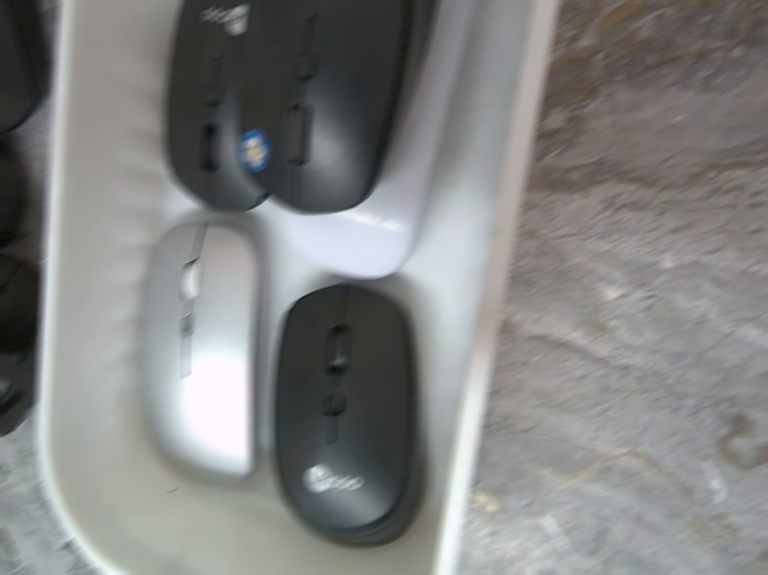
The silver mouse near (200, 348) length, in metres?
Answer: 0.104m.
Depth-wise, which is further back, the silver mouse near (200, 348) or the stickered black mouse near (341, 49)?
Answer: The silver mouse.
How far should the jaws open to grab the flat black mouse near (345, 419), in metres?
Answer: 0.056m.
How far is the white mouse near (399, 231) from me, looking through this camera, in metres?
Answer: 0.200m.
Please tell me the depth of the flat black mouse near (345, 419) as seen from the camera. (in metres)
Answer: 0.200m.
